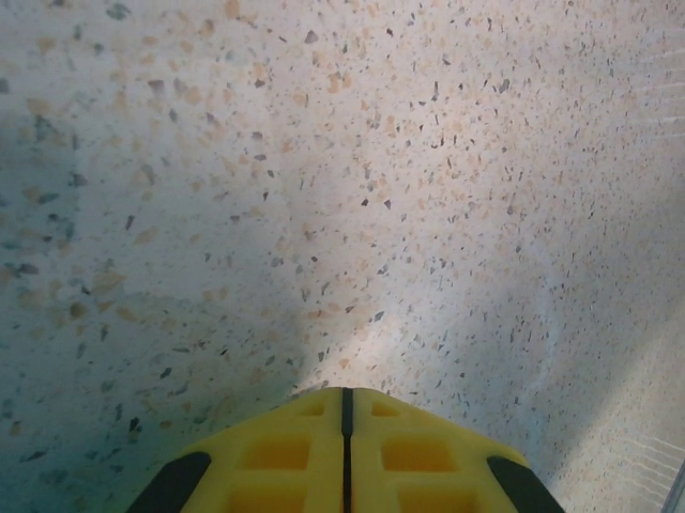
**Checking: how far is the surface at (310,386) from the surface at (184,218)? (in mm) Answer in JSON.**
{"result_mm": 52}

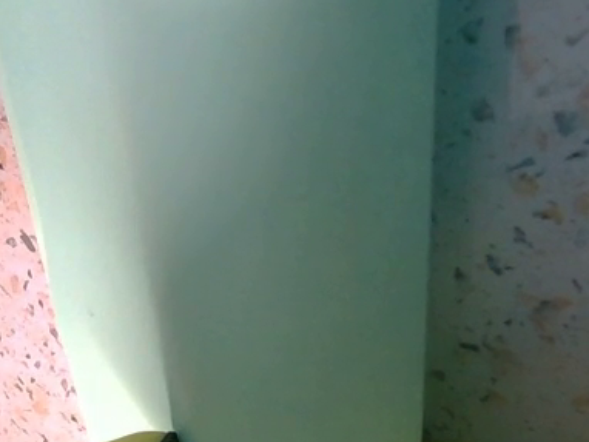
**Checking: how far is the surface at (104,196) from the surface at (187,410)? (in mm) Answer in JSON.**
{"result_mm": 38}

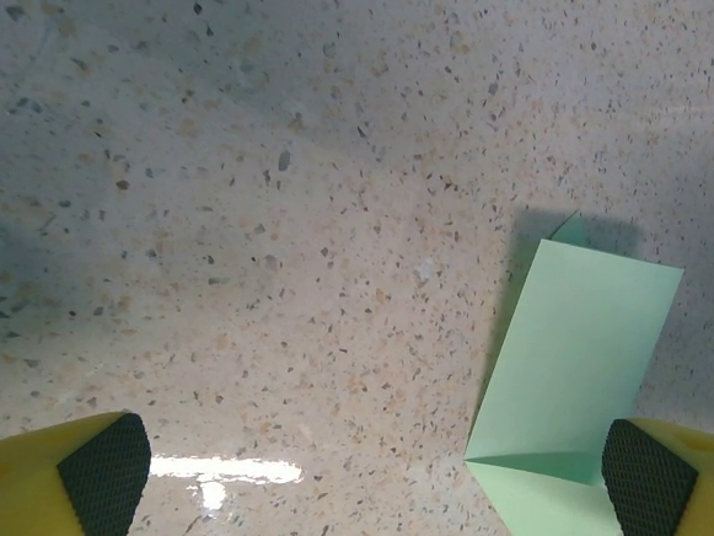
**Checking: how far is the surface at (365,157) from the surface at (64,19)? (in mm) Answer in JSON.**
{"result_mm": 81}

